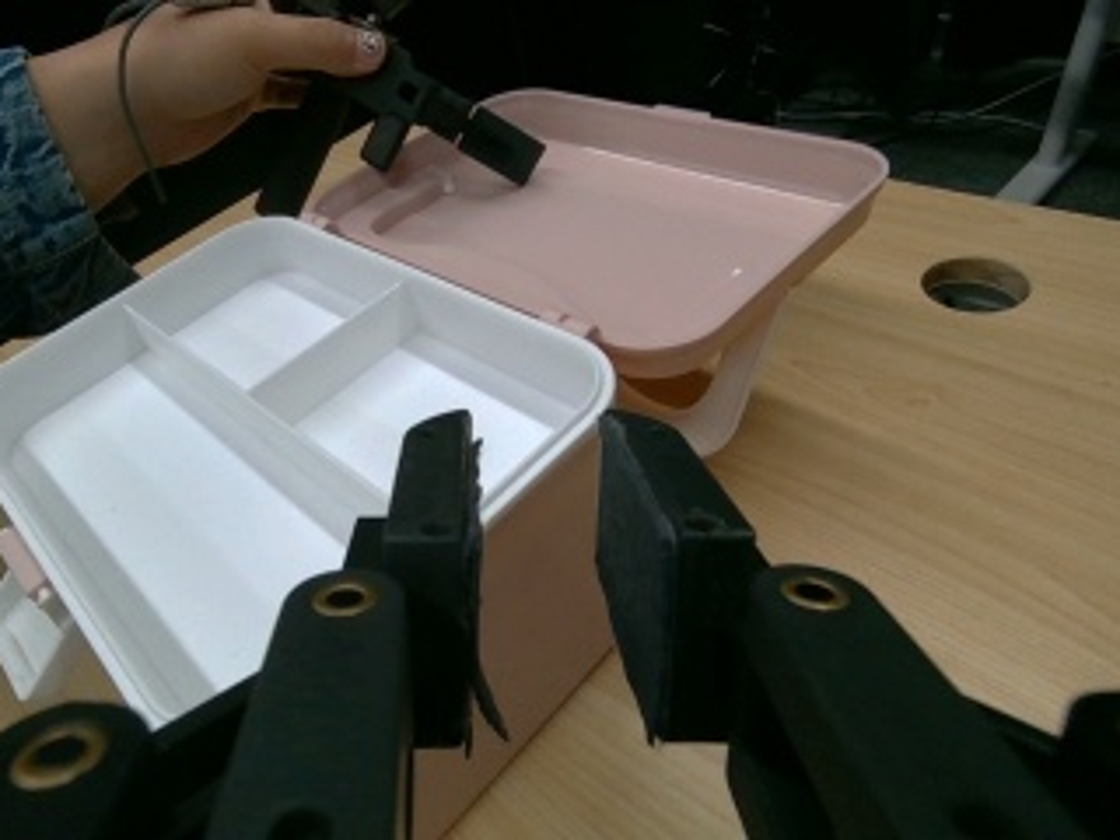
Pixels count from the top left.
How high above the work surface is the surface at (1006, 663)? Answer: 0.0cm.
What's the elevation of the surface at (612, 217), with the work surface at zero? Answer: 9.4cm.
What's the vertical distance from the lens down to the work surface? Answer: 28.4cm.
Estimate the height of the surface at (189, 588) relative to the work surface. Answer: 10.5cm.
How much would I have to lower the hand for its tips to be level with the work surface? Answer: 20.1cm.
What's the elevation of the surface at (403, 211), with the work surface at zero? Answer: 10.3cm.
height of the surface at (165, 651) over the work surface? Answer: 10.7cm.
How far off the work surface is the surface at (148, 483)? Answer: 10.6cm.
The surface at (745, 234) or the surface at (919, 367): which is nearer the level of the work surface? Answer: The surface at (919, 367).
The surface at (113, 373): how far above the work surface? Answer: 10.8cm.
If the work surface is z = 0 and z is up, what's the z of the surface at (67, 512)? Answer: 10.8cm.
